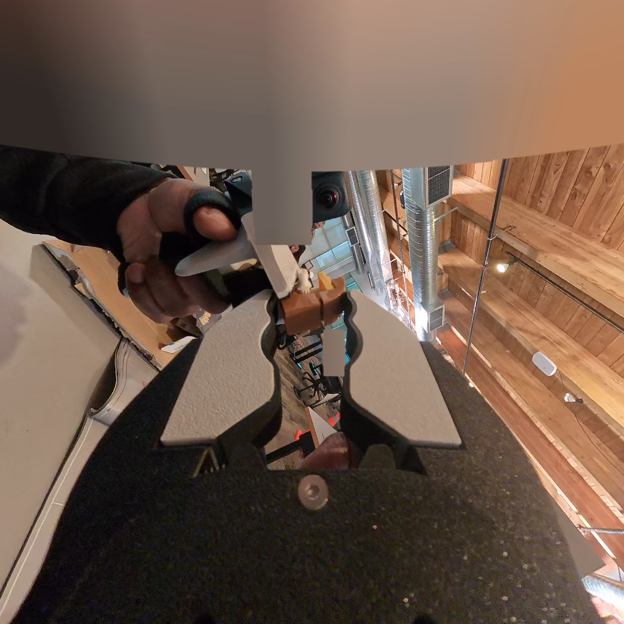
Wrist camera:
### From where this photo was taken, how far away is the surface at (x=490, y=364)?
That's 4.243 m.

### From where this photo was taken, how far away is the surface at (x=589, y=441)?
That's 3.339 m.

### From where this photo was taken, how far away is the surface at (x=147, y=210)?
That's 0.198 m.

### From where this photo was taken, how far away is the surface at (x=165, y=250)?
That's 0.167 m.

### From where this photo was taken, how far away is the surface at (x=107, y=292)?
That's 0.442 m.

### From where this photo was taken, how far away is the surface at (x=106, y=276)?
That's 0.457 m.

